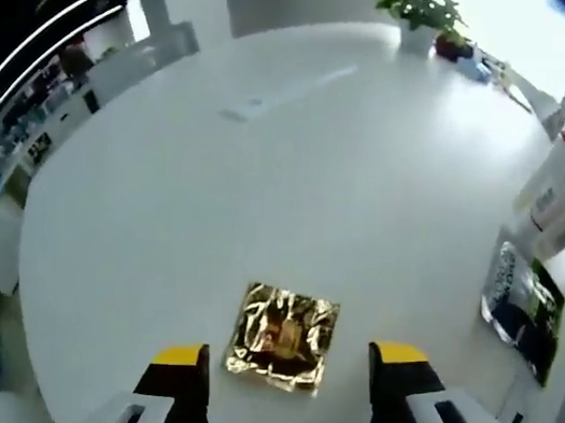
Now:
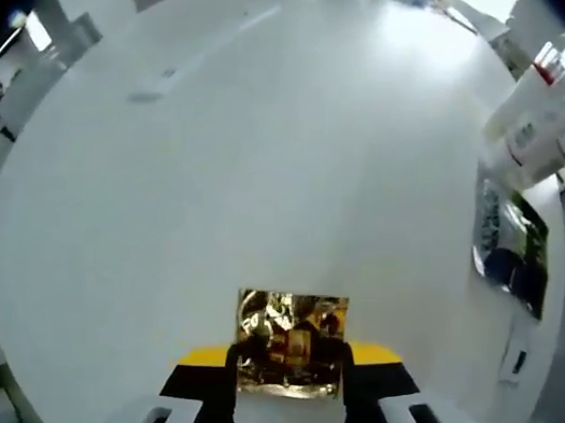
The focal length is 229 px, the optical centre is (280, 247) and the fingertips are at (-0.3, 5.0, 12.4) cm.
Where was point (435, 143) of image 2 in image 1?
[465, 205]
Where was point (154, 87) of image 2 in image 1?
[241, 110]
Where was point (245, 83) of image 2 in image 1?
[318, 127]
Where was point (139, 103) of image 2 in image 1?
[223, 120]
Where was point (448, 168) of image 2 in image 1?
[471, 227]
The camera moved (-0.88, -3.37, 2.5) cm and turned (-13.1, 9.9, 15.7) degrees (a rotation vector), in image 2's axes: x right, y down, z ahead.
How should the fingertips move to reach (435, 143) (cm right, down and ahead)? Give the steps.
In image 1: (465, 205)
Lens distortion: too large to triangulate
Depth ≈ 15.1 cm
Right of the camera ≈ 13.5 cm
Down from the camera ≈ -9.1 cm
Offset = (right, down, depth) - fingertips = (13.5, -9.1, 15.1) - (-0.3, 5.0, 12.4) = (13.8, -14.1, 2.7) cm
Would closing now pinch that exact spot? no
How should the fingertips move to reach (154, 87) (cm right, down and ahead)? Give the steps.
In image 1: (241, 110)
Lens distortion: too large to triangulate
Depth ≈ 17.4 cm
Right of the camera ≈ -13.8 cm
Down from the camera ≈ -17.4 cm
Offset = (right, down, depth) - fingertips = (-13.8, -17.4, 17.4) - (-0.3, 5.0, 12.4) = (-13.5, -22.4, 5.0) cm
Would closing now pinch that exact spot? no
